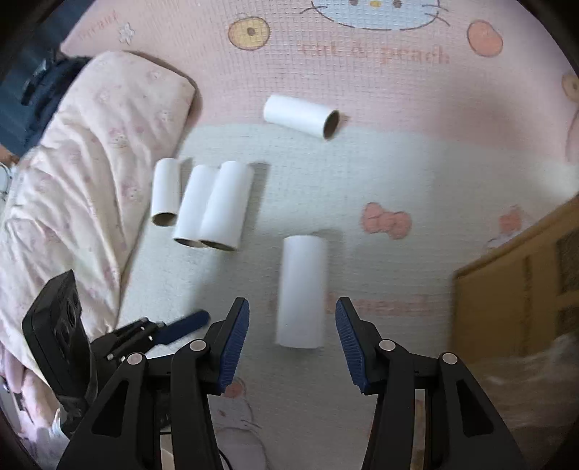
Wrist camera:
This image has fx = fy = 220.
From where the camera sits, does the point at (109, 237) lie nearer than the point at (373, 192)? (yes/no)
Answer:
no
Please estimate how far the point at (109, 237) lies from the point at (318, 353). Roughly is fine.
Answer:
~0.34 m
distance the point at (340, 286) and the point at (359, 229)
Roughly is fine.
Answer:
~0.06 m
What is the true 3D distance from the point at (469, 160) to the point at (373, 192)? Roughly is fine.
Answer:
~0.12 m
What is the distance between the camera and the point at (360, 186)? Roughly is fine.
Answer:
~0.21 m
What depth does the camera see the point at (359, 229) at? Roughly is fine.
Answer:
~0.20 m
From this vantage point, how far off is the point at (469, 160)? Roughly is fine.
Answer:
~0.17 m
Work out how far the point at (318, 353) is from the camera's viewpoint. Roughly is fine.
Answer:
~0.19 m
